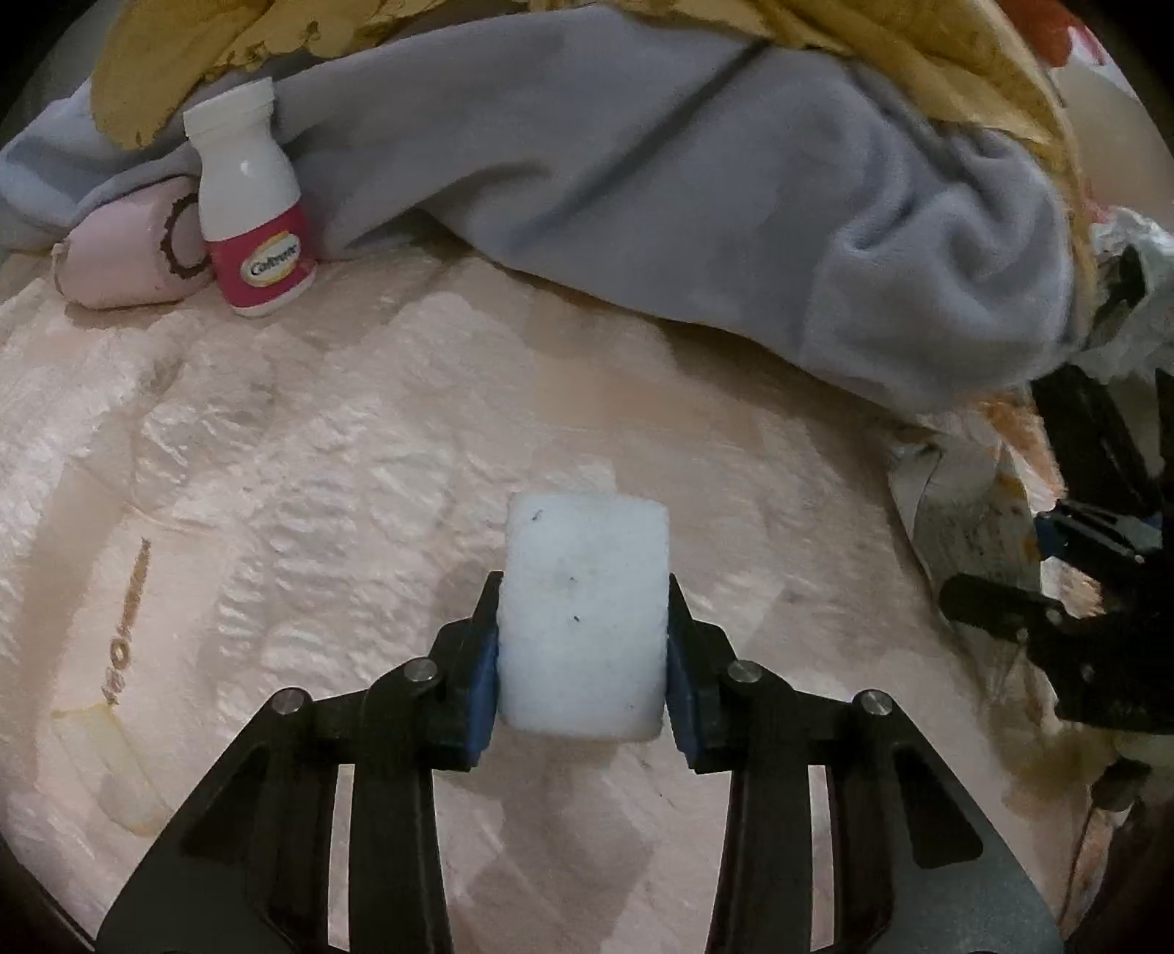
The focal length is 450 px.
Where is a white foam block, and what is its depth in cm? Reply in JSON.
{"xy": [585, 588], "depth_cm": 9.6}
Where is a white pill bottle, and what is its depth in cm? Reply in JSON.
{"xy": [250, 213], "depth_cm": 12.5}
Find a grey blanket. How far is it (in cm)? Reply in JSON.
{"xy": [764, 194], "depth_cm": 11.8}
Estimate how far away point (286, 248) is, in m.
0.145
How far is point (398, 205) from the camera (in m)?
0.145
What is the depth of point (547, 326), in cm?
16.3
